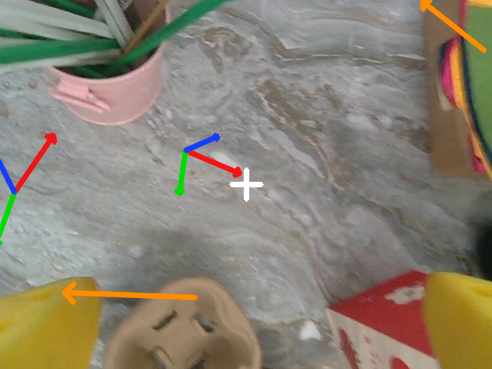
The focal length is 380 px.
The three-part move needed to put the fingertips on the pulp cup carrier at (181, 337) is 0.065 m to the left, 0.209 m down and 0.154 m forward.
